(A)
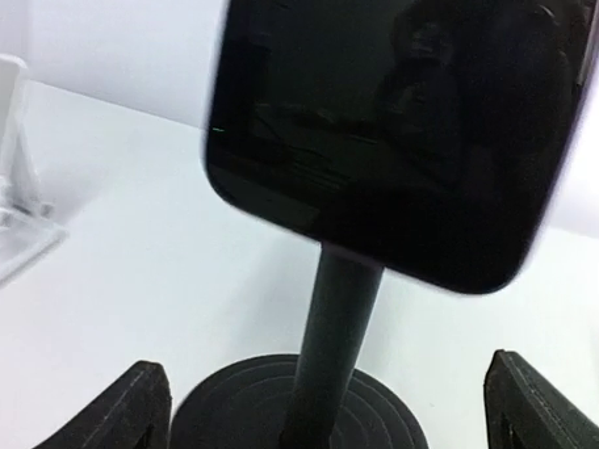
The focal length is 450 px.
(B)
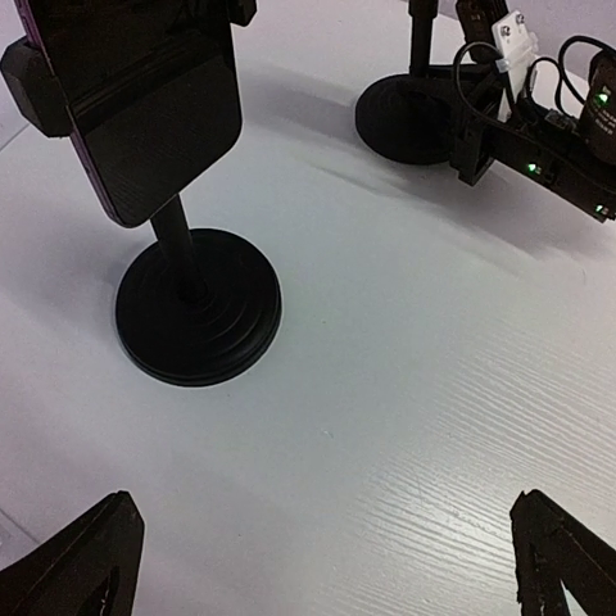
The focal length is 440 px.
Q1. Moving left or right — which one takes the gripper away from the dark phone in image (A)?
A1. left

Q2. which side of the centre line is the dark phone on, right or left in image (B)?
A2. left

